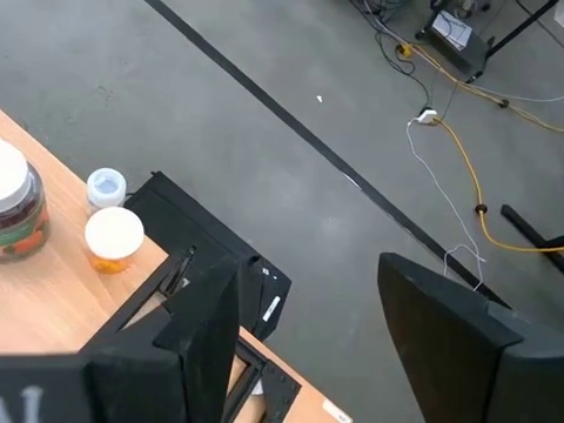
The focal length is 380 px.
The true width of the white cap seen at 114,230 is 4 centimeters.
